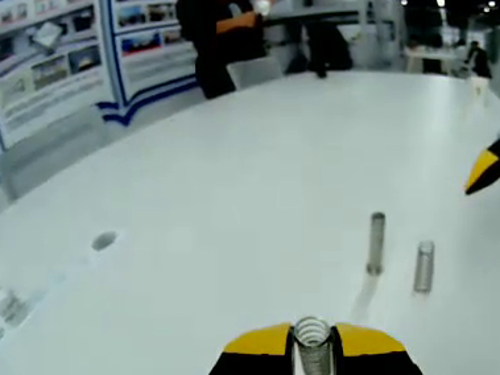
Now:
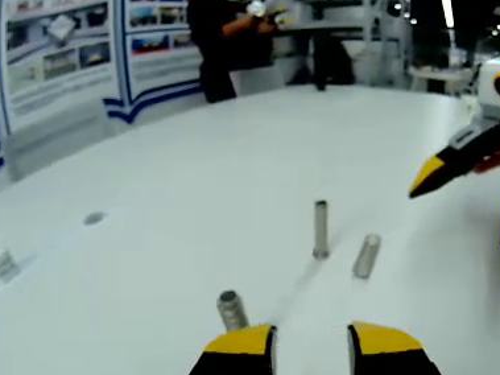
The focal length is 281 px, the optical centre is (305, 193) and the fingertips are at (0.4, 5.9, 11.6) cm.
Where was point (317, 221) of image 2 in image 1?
[372, 235]
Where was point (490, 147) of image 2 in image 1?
out of view
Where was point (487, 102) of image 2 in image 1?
out of view
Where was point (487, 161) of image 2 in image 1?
out of view
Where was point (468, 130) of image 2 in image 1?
out of view
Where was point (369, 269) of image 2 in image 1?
[429, 281]
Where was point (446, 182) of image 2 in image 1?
[498, 177]
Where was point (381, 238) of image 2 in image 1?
[434, 243]
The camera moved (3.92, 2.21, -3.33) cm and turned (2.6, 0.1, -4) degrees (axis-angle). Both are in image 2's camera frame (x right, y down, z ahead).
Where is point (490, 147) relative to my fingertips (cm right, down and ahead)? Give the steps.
Same point in image 1: out of view, so can't triangulate
Depth ≈ 24.1 cm
Right of the camera ≈ 19.0 cm
Down from the camera ≈ -4.8 cm
Offset = (right, down, depth) − fingertips = (19.0, -4.8, 24.1) − (0.4, 5.9, 11.6) = (18.6, -10.7, 12.5) cm
Between the fingers? no
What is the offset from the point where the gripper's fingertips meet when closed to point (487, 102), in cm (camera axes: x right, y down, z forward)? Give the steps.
Same point in image 1: out of view, so can't triangulate
Depth ≈ 20.7 cm
Right of the camera ≈ 16.6 cm
Down from the camera ≈ -8.3 cm
Offset = (right, down, depth) − fingertips = (16.6, -8.3, 20.7) − (0.4, 5.9, 11.6) = (16.2, -14.2, 9.1) cm
Between the fingers? no
